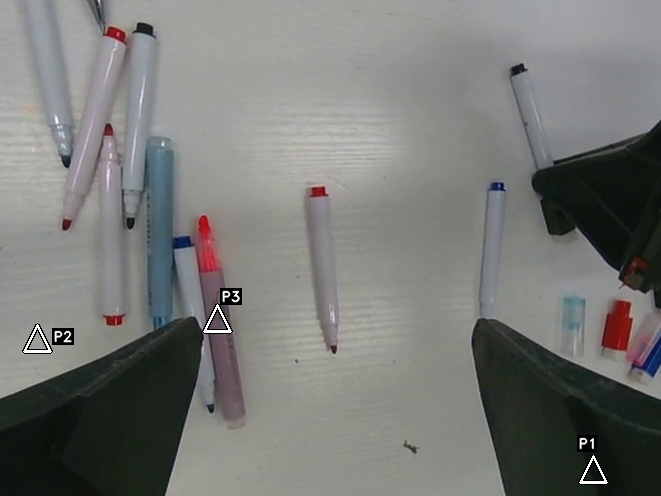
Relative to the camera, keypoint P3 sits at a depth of 0.242 m.
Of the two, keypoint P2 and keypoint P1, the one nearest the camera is keypoint P1.
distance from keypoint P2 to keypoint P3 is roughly 0.077 m
